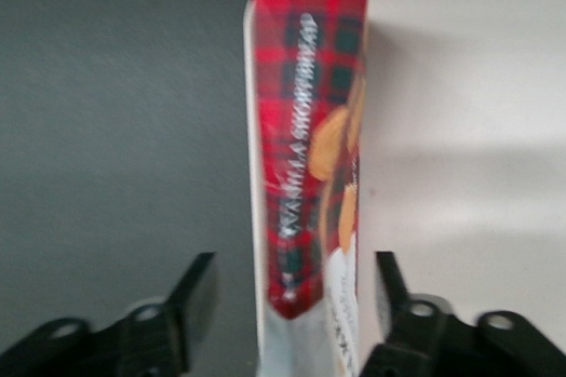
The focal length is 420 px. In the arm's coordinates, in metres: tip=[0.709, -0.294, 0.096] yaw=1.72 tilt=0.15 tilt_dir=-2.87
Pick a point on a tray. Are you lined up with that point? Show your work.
Tray: at (514, 137)
Going straight down, the gripper lands at: (291, 266)
Offset right in the picture ≈ 0.123 m
Offset up in the picture ≈ 0.046 m
Picture right, in the arm's axes = (cos(yaw), sin(yaw)) = (cos(1.72), sin(1.72)) = (-0.149, 0.989)
Picture up, in the arm's axes = (-sin(yaw), cos(yaw)) = (-0.989, -0.149)
Move = offset right × picture right + offset up × picture up = 0.123 × (-0.149, 0.989) + 0.046 × (-0.989, -0.149) = (-0.064, 0.115) m
Goal = tip + move = (0.709, -0.294) + (-0.064, 0.115) = (0.645, -0.179) m
Distance to move = √((-0.064)² + 0.115²) = 0.132 m
Lined up (within 0.02 m)? 0.132 ≥ 0.02, so no
